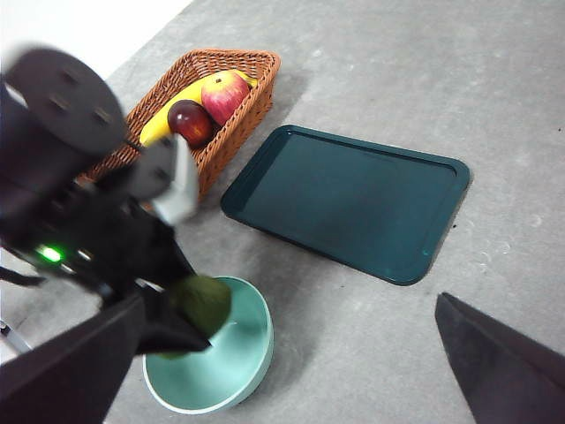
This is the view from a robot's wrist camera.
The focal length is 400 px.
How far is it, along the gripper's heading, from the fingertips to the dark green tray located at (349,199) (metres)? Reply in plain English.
Ignoring sideways offset, the dark green tray located at (349,199) is ahead of the fingertips along the approach axis by 0.328 m.

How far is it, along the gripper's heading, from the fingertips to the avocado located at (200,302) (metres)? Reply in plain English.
Ignoring sideways offset, the avocado located at (200,302) is ahead of the fingertips along the approach axis by 0.145 m.

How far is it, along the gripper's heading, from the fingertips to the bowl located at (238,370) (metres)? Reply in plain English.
Ignoring sideways offset, the bowl located at (238,370) is ahead of the fingertips along the approach axis by 0.188 m.

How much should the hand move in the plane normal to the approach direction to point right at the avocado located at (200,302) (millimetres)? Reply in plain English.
To line the gripper up with the avocado located at (200,302) in its own frame, it should move 66 mm left and 97 mm down.

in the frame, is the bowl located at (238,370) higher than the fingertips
No.

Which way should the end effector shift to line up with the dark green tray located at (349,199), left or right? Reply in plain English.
Relative to the end effector, the dark green tray located at (349,199) falls on the right.

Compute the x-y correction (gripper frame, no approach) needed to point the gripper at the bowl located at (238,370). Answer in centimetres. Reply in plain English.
Aligning the claw with the bowl located at (238,370) in the gripper's frame takes 4.8 cm left and 20.0 cm down.

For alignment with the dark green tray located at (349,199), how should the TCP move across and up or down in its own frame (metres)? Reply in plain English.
The alignment correction needed for the dark green tray located at (349,199) in the tool frame is 0.069 m right and 0.081 m down.

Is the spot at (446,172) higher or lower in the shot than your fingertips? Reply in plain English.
The spot at (446,172) is higher in the shot.

